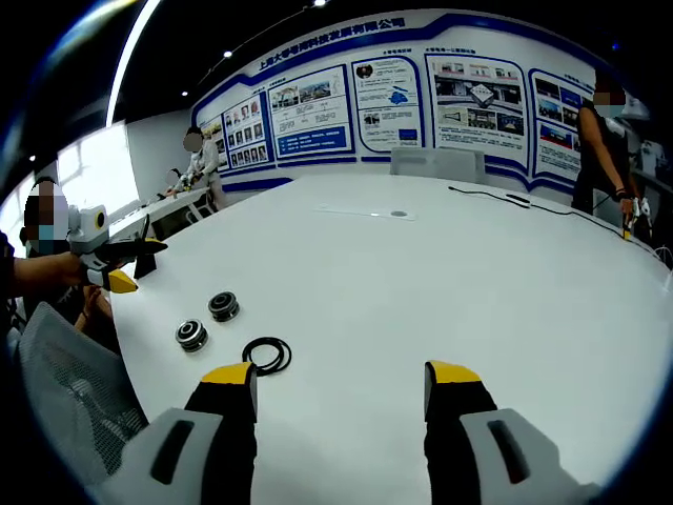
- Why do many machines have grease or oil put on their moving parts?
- It reduces friction and wear between the parts.
- Kindly provide the distance between the wheels at pixel x=192, y=334 and the surface at x=348, y=162. No need to be exact. Don't use digits.
- two hundred forty-one centimetres
- I'd like the distance from the camera to the wheels at pixel x=192, y=334. No need to be exact. Don't use digits.
- twenty-one centimetres
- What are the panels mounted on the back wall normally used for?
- displaying information
- Let me know the depth of the surface at x=348, y=162. No need to be exact. Don't use digits.
- two hundred thirty centimetres
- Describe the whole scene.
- A gripper with two yellow-tipped jaws is held over a large white surface, where two small round metal parts and a black loop lie on the left. Several people are around the room, some of them with handheld devices. Behind them is a wall of blue-framed display boards with photos and Chinese text.
- distance camera the surface at x=333, y=269
No need to be exact. Don't use digits.
- thirty-four centimetres
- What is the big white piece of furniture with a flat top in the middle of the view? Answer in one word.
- table
